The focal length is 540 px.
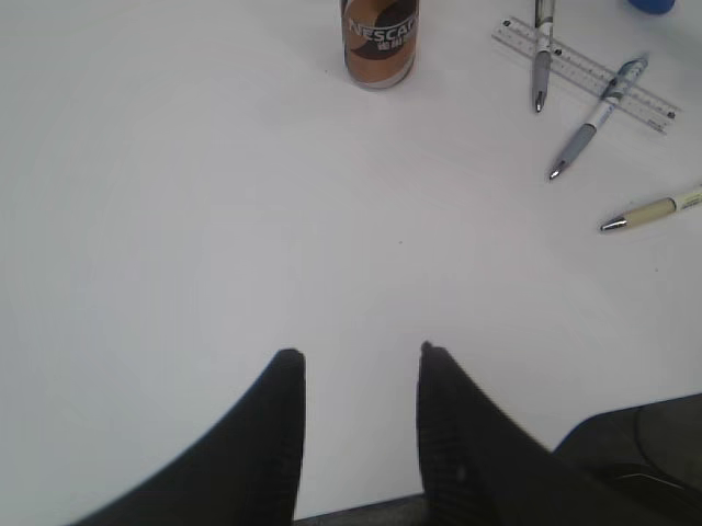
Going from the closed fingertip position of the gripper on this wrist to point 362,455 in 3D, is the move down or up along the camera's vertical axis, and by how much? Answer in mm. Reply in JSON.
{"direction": "down", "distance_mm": 101}

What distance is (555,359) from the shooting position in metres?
0.361

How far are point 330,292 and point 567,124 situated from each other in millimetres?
231

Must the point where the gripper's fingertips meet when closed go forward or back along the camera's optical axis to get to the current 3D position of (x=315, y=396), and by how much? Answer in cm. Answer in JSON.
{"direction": "forward", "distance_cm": 23.7}

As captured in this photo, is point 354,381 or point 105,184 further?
point 105,184

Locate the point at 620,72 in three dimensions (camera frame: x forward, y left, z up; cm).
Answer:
(44.2, -21.8, 14.0)

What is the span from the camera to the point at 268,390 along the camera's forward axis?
97 millimetres

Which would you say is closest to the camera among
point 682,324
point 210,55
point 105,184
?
point 682,324

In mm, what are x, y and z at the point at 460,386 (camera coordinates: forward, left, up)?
(99, -20, -26)

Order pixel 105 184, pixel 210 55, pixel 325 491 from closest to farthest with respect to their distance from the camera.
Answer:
pixel 325 491 → pixel 105 184 → pixel 210 55

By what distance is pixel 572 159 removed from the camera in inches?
16.16

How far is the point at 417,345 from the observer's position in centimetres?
36.8

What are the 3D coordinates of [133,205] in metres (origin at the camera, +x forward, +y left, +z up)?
(0.416, 0.167, 0.030)

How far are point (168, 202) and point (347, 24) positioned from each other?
0.621ft

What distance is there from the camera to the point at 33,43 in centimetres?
48.1

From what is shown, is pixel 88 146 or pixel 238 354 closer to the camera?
pixel 238 354

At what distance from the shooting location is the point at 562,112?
1.426 feet

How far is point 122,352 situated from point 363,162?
22.3cm

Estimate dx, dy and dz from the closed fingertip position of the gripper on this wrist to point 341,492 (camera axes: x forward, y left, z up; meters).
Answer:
(0.215, 0.009, -0.121)

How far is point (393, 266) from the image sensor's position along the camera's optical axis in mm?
390

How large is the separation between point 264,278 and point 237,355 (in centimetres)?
5.7

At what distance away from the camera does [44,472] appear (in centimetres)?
34.6

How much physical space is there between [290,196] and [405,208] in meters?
0.089

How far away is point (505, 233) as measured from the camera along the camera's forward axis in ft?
1.302

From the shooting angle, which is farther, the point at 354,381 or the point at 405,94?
the point at 405,94

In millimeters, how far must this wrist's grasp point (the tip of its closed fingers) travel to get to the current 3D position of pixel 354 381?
247

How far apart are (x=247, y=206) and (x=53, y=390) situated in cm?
18.1
